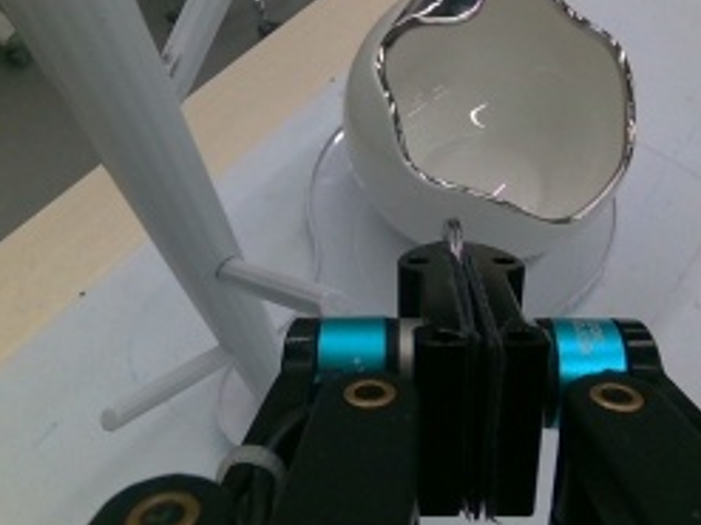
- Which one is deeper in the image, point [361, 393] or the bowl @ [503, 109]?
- the bowl @ [503, 109]
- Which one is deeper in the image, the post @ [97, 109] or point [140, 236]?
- point [140, 236]
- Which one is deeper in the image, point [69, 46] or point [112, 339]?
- point [112, 339]
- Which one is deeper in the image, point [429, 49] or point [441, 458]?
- point [429, 49]
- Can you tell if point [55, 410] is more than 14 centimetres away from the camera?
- yep
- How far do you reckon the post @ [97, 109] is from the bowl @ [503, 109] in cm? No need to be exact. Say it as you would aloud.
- twenty-four centimetres
